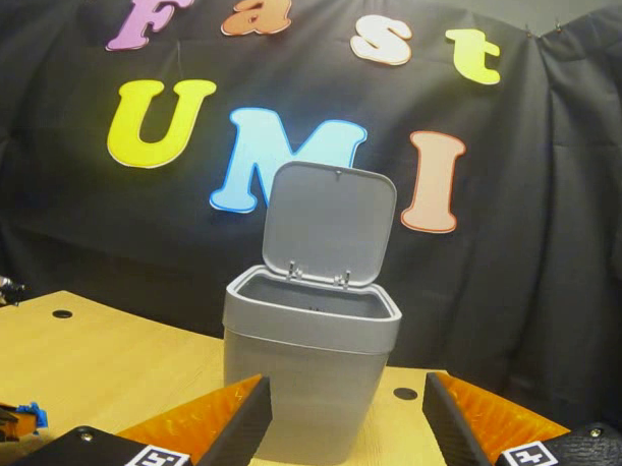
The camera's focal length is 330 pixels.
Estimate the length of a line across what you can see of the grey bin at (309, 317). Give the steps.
Actual size ≈ 18.9 cm
Edge pixels: (225, 302), (398, 327)
Apparent size = √((398 − 225)² + (327 − 302)²) = 175 px
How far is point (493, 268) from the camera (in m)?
0.834
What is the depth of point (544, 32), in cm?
88.6
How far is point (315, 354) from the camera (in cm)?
32.9
